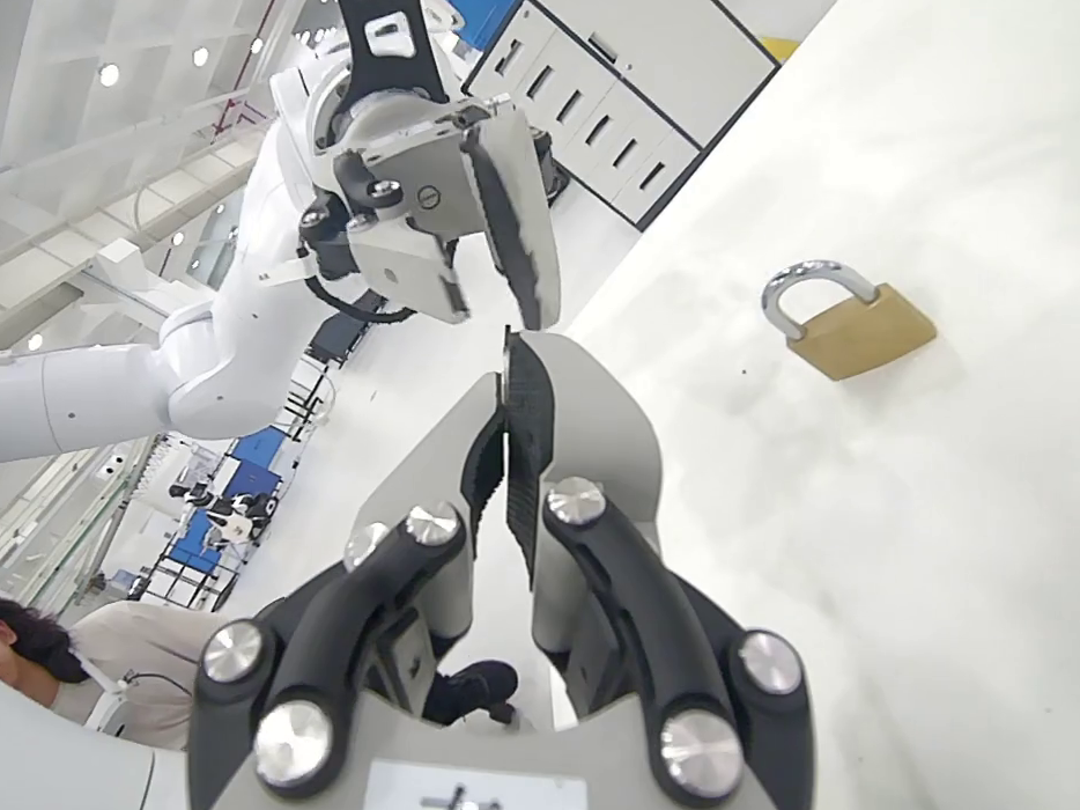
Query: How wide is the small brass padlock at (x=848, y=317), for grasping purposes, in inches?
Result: 1.6
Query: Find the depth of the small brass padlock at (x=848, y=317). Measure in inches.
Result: 8.2
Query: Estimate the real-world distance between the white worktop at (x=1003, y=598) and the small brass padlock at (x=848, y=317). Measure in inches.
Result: 4.2
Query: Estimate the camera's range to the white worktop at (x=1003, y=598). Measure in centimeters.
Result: 14.2
